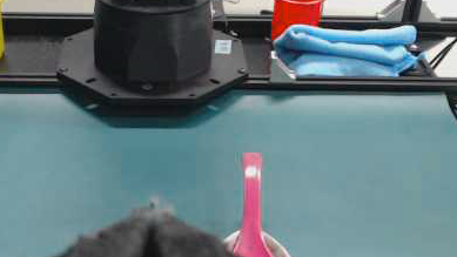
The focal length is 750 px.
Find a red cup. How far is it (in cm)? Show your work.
Pixel: (296, 7)
Edges: (273, 12), (321, 12)
Span in the image = 321 − 273 = 48 px
Actual span ≈ 5.6 cm
Distance = focal length × actual span / span in the image = 750 × 5.6 / 48 = 87.5 cm
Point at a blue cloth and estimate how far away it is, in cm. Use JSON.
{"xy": [347, 48], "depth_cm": 84.3}
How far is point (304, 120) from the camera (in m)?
0.760
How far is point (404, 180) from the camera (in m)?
0.673
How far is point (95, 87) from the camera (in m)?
0.769
